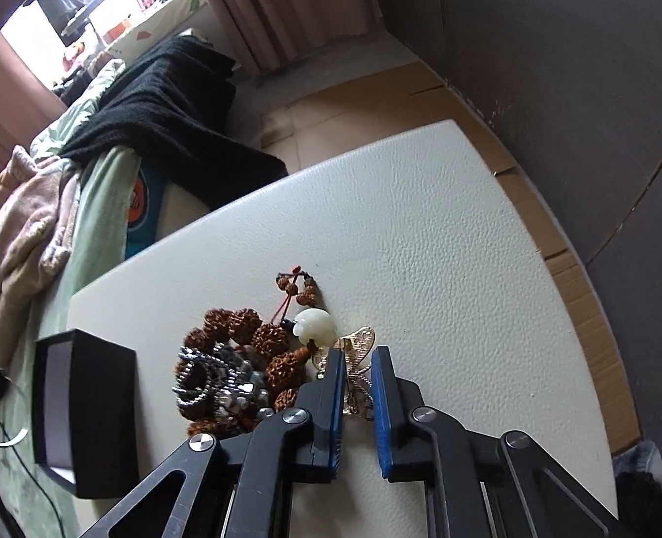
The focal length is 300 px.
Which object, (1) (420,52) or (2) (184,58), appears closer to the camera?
(2) (184,58)

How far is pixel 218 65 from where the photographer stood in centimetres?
83.6

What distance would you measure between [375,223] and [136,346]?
19.6cm

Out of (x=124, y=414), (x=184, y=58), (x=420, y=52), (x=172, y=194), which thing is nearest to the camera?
(x=124, y=414)

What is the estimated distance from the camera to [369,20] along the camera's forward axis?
1059 millimetres

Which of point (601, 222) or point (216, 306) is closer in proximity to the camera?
point (216, 306)

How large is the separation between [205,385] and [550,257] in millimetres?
649

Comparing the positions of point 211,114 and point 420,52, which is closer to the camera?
point 211,114

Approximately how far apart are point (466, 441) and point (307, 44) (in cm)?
153.9

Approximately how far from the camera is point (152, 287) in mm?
211

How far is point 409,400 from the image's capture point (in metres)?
0.083

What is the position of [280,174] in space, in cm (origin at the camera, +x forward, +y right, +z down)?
(86.0, -15.1, -27.9)

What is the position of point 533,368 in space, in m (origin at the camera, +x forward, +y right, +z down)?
(0.107, 0.088, 0.043)

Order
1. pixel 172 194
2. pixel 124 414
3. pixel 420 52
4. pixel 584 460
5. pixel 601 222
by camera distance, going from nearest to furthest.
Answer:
1. pixel 584 460
2. pixel 124 414
3. pixel 601 222
4. pixel 172 194
5. pixel 420 52

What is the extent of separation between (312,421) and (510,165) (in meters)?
0.784

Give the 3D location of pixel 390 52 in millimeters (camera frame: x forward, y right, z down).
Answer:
(1039, 231, -928)

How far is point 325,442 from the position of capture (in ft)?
0.232

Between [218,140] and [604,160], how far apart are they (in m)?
0.804

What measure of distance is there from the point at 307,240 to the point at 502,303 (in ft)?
0.368

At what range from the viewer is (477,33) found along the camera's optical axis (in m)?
0.515

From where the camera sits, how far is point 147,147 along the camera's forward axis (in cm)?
50.5

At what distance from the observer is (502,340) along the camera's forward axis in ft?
0.386

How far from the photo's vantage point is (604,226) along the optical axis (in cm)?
37.8
